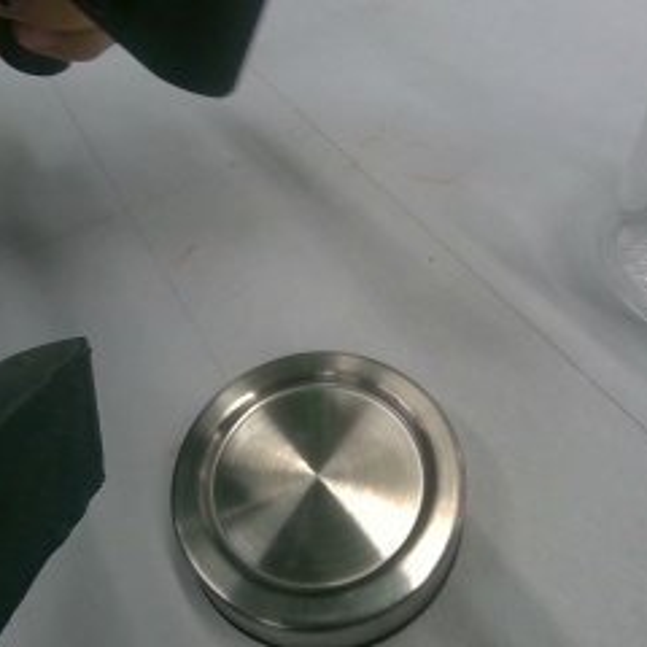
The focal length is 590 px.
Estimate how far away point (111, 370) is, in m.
0.190
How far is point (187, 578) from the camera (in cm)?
14.7
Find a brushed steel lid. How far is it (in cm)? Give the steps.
Pixel: (316, 478)
Edges: (173, 498), (462, 498)
Apparent span = 462 − 173 = 289 px
Real span ≈ 6.9 cm
Depth = focal length × real span / apparent span = 590 × 6.9 / 289 = 14.1 cm
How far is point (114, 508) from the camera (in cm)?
16.1
